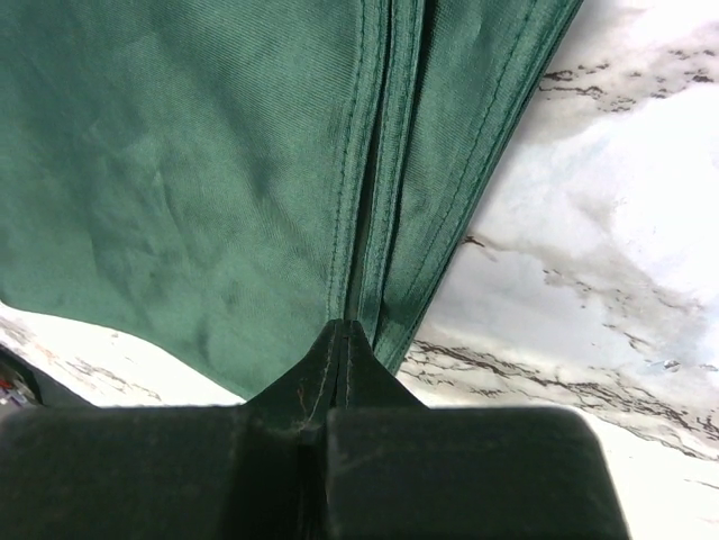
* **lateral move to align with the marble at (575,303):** right: 6.6 cm
